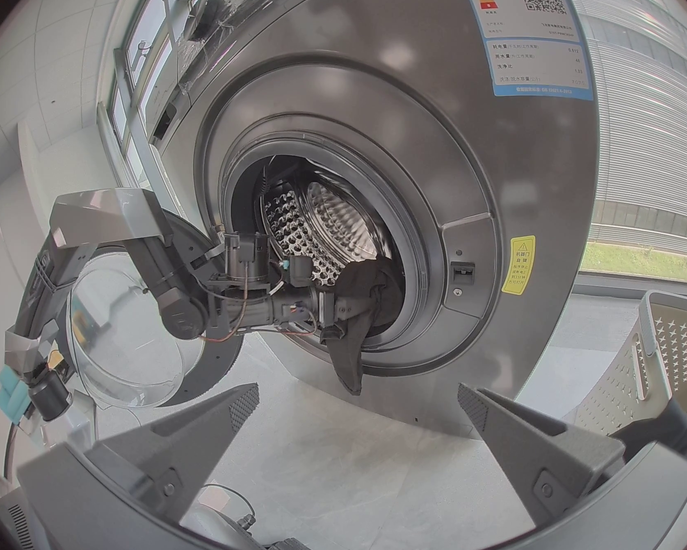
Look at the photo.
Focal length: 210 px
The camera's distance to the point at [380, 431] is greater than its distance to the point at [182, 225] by 15 cm.
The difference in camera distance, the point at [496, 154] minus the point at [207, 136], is -12 cm.
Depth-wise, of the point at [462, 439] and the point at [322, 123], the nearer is the point at [322, 123].
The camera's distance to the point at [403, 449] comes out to 41 cm.
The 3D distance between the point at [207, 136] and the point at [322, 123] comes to 19 cm.
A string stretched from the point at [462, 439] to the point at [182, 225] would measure 74 cm.
